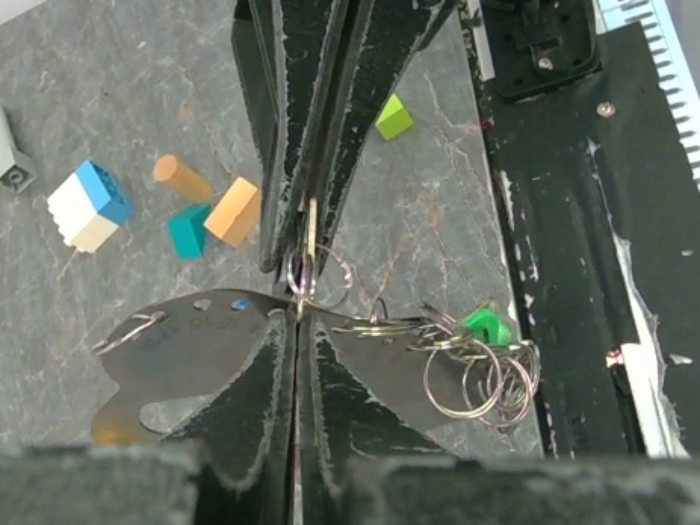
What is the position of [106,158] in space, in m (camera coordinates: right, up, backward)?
(-0.245, 0.105, -0.637)

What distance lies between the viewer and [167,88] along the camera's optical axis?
63.4 centimetres

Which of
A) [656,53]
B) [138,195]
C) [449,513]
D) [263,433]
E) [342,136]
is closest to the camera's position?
[449,513]

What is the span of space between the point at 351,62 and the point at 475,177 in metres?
0.33

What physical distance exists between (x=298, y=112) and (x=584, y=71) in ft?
1.18

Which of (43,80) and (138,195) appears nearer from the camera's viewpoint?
(138,195)

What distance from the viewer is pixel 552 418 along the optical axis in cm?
39.5

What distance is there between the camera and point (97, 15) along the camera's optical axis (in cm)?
72.8

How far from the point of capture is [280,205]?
15.9 cm

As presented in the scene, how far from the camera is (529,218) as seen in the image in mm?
440

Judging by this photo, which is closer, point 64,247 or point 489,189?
point 489,189

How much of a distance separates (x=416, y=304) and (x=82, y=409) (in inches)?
11.83

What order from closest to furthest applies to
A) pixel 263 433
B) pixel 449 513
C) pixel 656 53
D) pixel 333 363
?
1. pixel 449 513
2. pixel 263 433
3. pixel 333 363
4. pixel 656 53

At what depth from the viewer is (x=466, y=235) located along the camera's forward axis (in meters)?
0.46

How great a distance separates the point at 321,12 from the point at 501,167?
1.117 ft

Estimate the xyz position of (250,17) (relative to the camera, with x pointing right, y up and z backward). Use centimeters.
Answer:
(-2.9, 7.0, -18.4)

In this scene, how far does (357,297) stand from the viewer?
0.47 meters

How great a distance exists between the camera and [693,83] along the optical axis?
1.397ft

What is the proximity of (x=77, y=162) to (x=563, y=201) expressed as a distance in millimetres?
476

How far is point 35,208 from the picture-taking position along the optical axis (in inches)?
25.80

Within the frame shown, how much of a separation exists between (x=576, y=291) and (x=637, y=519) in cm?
40.0

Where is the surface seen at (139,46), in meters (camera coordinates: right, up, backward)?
(-0.225, 0.231, -0.677)

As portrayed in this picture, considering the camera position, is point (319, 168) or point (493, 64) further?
point (493, 64)
